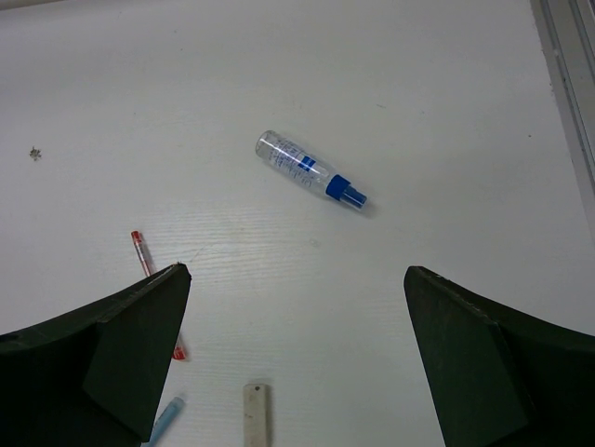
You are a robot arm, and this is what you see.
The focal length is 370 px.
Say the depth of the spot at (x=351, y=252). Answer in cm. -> 36 centimeters.
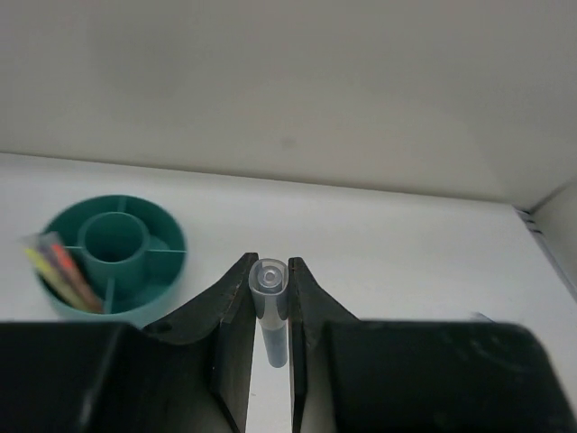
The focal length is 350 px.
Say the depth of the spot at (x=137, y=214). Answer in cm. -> 43 centimeters.
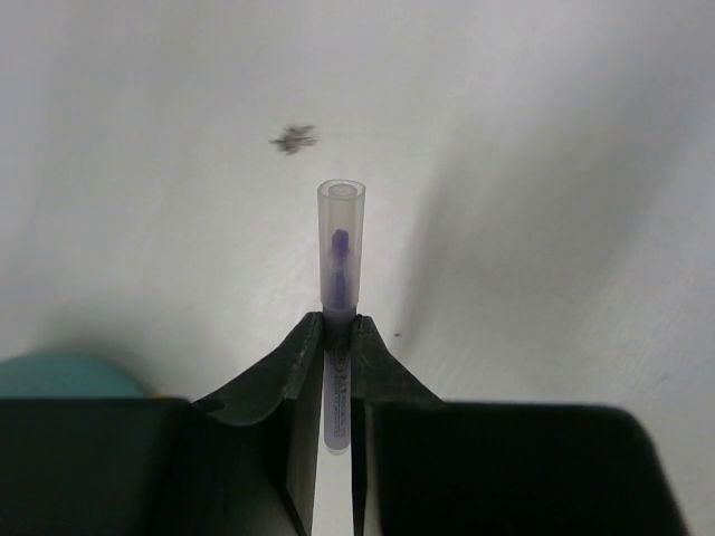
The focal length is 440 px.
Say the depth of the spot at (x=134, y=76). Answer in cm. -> 23 centimeters.
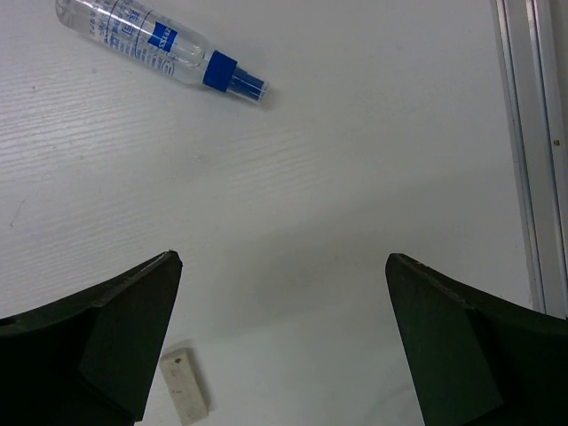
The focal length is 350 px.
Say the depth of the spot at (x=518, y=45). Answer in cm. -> 30 centimeters.
